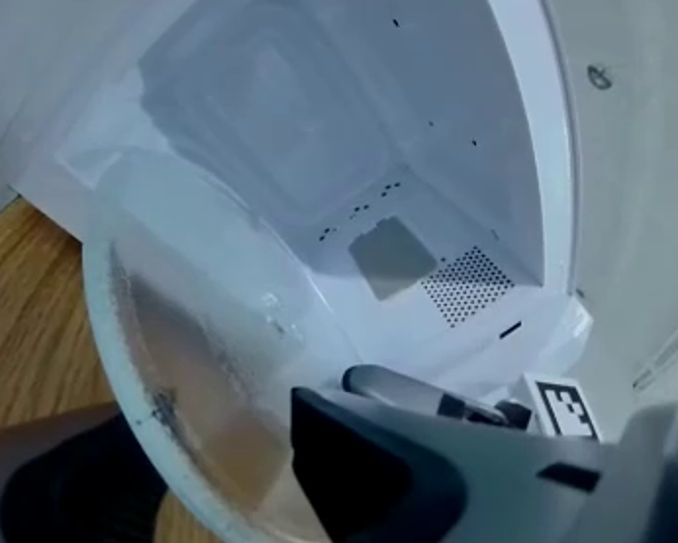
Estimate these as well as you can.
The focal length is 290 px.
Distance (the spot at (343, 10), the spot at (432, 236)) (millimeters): 234
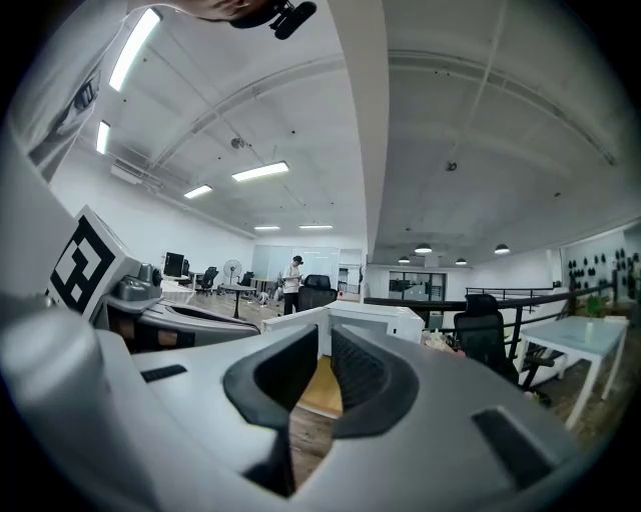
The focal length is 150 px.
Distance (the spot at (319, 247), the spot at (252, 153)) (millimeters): 3469
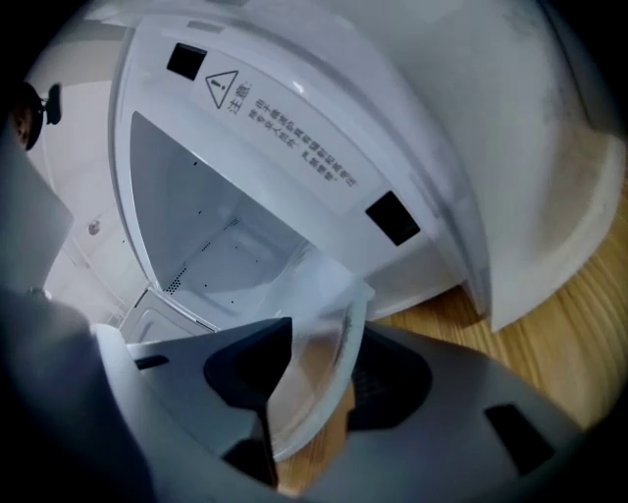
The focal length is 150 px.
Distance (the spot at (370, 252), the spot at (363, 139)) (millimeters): 45
